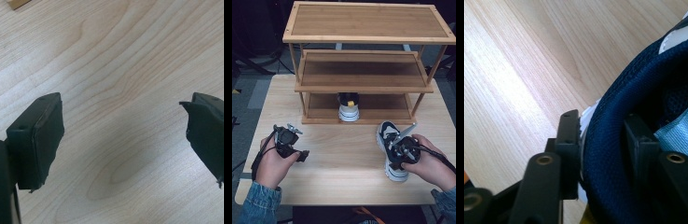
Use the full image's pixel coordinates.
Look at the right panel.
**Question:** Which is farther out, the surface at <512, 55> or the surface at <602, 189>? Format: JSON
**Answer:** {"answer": "surface at <512, 55>"}

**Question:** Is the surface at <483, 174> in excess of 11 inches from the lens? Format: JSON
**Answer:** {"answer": false}

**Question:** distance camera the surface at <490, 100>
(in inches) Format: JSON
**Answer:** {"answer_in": 6.7}

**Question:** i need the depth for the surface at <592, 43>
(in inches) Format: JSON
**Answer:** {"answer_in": 6.3}

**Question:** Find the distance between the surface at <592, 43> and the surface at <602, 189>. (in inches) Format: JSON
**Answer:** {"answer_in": 4.8}

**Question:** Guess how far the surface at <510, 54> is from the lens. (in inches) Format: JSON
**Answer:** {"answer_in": 6.7}

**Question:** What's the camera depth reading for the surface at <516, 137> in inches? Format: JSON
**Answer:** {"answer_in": 6.5}

